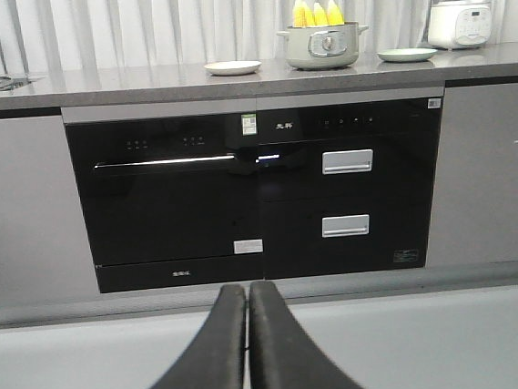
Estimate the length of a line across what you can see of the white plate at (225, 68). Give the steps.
Actual size ≈ 17.5 cm
Edges: (205, 68), (258, 68)
Size in pixels = 258 - 205 = 53 px
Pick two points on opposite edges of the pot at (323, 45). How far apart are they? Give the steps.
Actual size ≈ 12.5 cm
Edges: (322, 27), (325, 68)
Size in pixels = √((325 - 322)² + (68 - 27)²) = 41 px
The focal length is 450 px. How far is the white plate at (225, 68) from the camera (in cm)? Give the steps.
Depth = focal length × actual size / size in pixels = 450 × 17.5 / 53 = 148.6 cm
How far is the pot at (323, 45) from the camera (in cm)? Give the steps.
Depth = focal length × actual size / size in pixels = 450 × 12.5 / 41 = 137.2 cm
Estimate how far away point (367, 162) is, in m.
1.490
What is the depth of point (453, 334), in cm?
147.1
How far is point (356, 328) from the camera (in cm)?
153.2
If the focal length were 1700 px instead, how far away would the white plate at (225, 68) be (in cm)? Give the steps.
Depth = focal length × actual size / size in pixels = 1700 × 17.5 / 53 = 561.3 cm
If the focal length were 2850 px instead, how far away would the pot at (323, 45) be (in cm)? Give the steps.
Depth = focal length × actual size / size in pixels = 2850 × 12.5 / 41 = 868.9 cm
